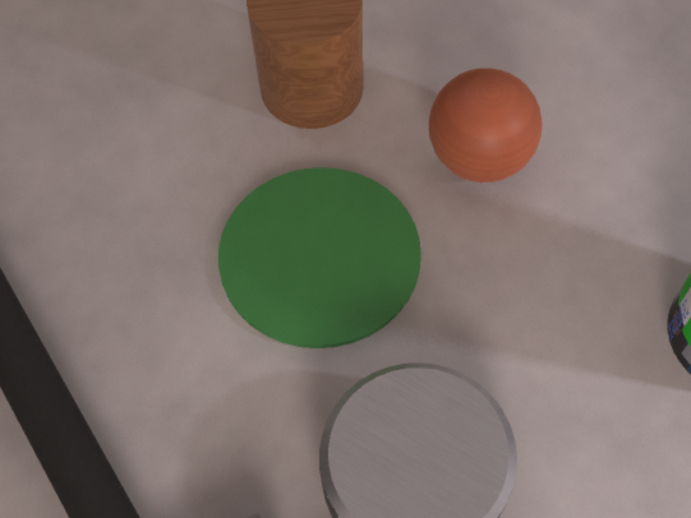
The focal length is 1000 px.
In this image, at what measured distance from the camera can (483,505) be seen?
411 mm

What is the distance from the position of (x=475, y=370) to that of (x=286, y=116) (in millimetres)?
173

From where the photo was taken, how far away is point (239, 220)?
1.688 feet

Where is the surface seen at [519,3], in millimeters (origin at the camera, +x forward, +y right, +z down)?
(585, 102, -151)

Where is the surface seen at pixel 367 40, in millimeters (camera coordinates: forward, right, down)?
(574, 13, -125)

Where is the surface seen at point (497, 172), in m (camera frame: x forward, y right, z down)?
(0.495, 0.076, -0.043)

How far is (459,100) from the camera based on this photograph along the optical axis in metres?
0.486

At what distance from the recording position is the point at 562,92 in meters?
0.554

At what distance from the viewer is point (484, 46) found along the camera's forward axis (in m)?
0.570

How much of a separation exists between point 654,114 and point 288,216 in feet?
0.694

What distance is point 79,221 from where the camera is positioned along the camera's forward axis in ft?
1.708

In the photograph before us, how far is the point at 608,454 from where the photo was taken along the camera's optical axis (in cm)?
45.5

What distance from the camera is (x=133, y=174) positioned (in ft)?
1.751

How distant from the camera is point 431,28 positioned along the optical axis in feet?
1.893
